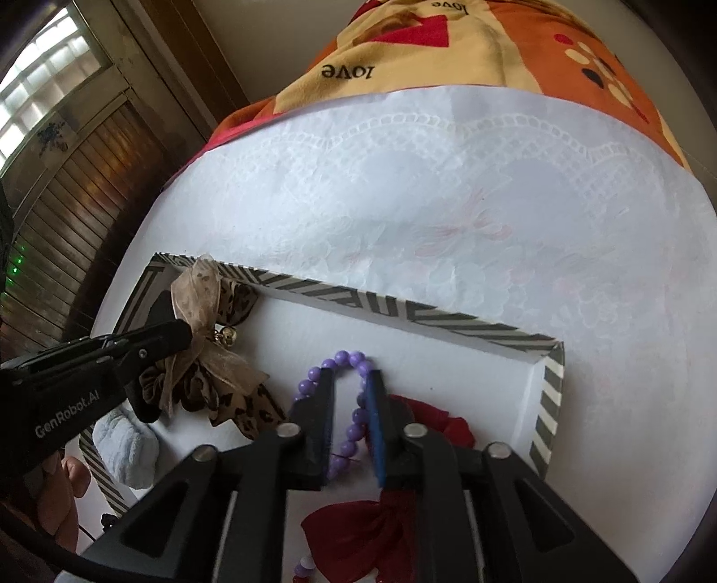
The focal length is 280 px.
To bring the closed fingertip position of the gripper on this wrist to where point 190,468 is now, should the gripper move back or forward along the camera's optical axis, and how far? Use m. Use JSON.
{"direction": "back", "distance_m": 0.072}

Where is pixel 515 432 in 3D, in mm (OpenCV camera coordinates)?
(91, 68, 116)

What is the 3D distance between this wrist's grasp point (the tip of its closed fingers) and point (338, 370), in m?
0.031

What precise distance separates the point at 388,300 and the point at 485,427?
0.087 meters

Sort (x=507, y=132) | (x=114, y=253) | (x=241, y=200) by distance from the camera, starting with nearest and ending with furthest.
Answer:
(x=507, y=132), (x=241, y=200), (x=114, y=253)

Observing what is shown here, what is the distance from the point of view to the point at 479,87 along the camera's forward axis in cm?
14.8

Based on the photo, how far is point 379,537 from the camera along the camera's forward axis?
94 millimetres

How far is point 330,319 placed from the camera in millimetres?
177

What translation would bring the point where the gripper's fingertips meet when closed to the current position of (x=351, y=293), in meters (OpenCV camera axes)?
(0.002, -0.043, 0.014)

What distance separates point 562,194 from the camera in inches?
5.24

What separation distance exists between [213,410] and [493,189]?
0.729 feet

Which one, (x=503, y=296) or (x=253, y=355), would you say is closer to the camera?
(x=503, y=296)

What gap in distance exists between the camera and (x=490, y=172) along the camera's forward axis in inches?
5.92

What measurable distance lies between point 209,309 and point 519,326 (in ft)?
0.645

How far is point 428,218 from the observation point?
166mm

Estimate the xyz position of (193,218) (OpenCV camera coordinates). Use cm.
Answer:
(-16.6, -9.5, 25.5)

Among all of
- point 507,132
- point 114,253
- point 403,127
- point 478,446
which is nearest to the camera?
point 478,446

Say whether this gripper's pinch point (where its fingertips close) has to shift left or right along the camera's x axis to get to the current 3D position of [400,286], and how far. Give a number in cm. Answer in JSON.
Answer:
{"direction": "right", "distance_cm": 3.4}

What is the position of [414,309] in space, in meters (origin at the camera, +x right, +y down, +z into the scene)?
(0.033, 0.001, 0.132)

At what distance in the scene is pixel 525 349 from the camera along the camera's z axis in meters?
0.117

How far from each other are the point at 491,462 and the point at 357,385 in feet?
0.322

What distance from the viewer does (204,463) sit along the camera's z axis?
60 millimetres

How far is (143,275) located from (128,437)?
15.6 cm

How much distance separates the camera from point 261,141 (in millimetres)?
228

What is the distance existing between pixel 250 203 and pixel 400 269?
0.483 feet

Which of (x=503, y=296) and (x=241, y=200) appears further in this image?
(x=241, y=200)
